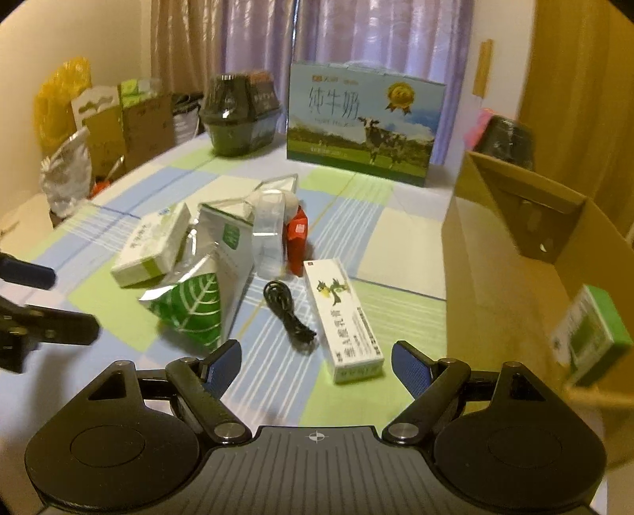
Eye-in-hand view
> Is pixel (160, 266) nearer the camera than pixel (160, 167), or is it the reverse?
pixel (160, 266)
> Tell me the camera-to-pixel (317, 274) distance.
284mm
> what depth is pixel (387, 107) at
436mm
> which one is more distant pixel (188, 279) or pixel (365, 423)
pixel (188, 279)
